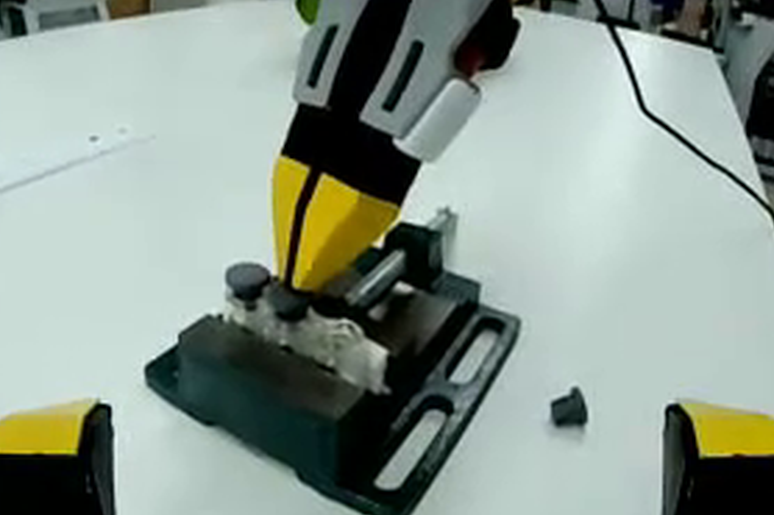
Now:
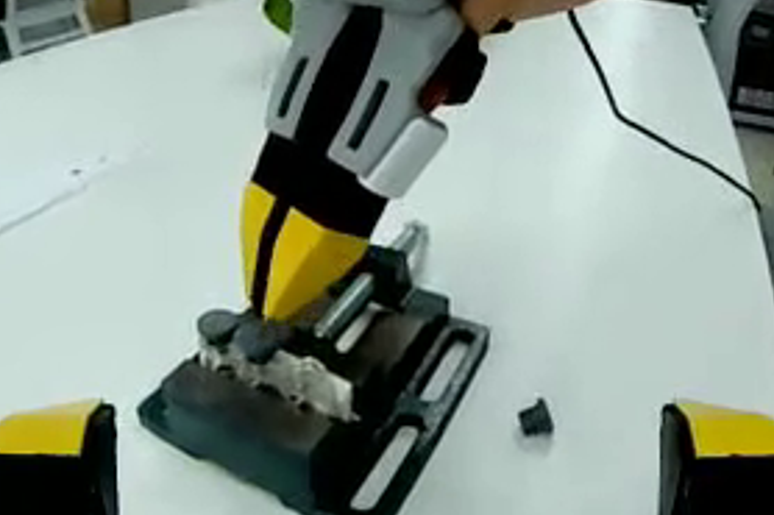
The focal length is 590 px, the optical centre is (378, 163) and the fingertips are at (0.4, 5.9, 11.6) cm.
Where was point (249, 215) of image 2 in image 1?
[280, 186]
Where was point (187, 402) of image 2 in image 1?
[205, 359]
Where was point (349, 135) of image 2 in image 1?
[383, 97]
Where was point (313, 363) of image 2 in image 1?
[348, 325]
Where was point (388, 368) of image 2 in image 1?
[419, 346]
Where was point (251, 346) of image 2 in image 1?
[282, 302]
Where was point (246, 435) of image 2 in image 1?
[266, 401]
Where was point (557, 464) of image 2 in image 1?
[587, 456]
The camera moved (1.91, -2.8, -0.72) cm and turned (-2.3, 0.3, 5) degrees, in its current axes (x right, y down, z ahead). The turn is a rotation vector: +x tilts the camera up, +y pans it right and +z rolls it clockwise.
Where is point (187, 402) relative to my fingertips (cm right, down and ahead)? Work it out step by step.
Match in image 1: (205, 359)
Lens distortion: too large to triangulate
Depth ≈ 22.8 cm
Right of the camera ≈ -8.1 cm
Down from the camera ≈ 10.2 cm
From the fingertips = (right, down, depth) - fingertips = (-8.1, 10.2, 22.8) - (0.4, 5.9, 11.6) = (-8.5, 4.3, 11.2) cm
If I closed now, would that point be between the fingertips? no
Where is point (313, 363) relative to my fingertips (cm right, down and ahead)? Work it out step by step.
Match in image 1: (348, 325)
Lens distortion: too large to triangulate
Depth ≈ 24.2 cm
Right of the camera ≈ -2.8 cm
Down from the camera ≈ 8.6 cm
From the fingertips = (right, down, depth) - fingertips = (-2.8, 8.6, 24.2) - (0.4, 5.9, 11.6) = (-3.2, 2.7, 12.6) cm
If I closed now, would that point be between the fingertips? no
